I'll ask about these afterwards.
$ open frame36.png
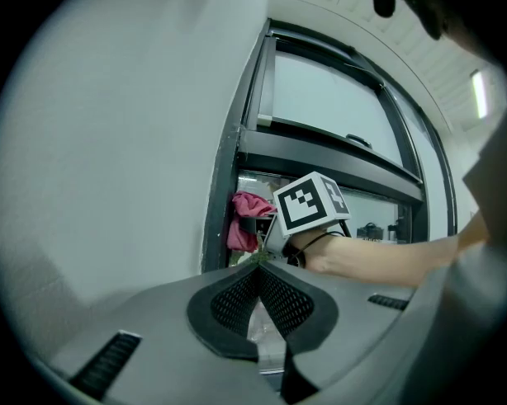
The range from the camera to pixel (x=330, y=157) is 270 millimeters.
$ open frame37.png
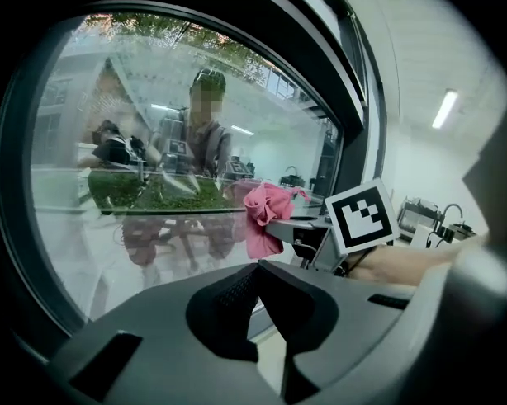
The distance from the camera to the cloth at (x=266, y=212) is 195 millimeters.
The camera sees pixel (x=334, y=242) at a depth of 118 millimeters.
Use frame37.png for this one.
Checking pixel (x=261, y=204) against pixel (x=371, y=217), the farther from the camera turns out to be pixel (x=261, y=204).
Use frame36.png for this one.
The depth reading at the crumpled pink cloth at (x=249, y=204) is 275 millimeters.
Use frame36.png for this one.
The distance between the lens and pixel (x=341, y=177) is 297 millimeters.
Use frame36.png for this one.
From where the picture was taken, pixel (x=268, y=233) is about 170 millimeters away.
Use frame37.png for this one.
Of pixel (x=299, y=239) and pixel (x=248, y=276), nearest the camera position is pixel (x=248, y=276).
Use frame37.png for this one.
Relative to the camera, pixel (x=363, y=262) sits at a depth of 113 millimeters.
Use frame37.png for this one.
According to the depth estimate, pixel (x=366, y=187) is 98 millimeters from the camera.
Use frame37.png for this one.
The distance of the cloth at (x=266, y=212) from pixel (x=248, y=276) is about 121 millimeters.
